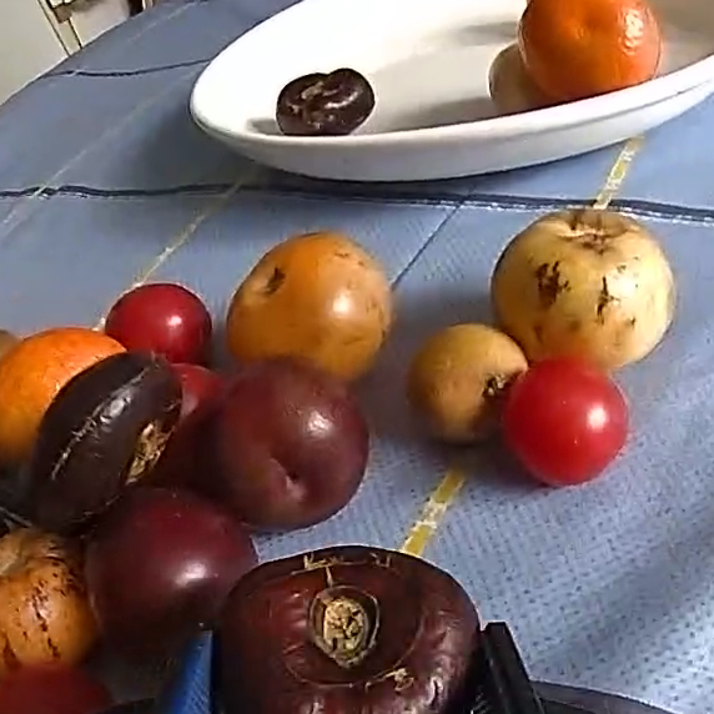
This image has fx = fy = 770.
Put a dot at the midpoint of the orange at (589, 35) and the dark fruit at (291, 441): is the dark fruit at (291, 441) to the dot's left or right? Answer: Left
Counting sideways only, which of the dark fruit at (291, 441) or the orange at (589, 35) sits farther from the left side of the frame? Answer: The orange
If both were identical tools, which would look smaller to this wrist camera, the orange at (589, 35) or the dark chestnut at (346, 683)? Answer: The orange
